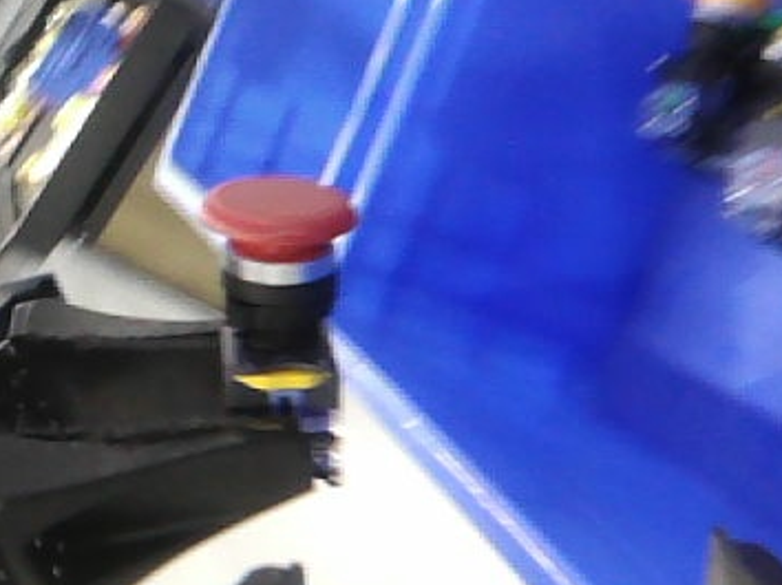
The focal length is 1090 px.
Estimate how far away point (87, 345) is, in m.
0.287
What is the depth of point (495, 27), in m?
0.500
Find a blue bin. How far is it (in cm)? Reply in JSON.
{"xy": [626, 378], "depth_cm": 55.4}
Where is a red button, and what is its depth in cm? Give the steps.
Pixel: (277, 217)
Endpoints: (204, 218), (356, 218)
Apparent size = 356 - 204 = 152 px
Real size ≈ 3.6 cm
Distance from the camera = focal length · real size / apparent size = 1090 · 3.6 / 152 = 25.8 cm
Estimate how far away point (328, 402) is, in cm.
27.1
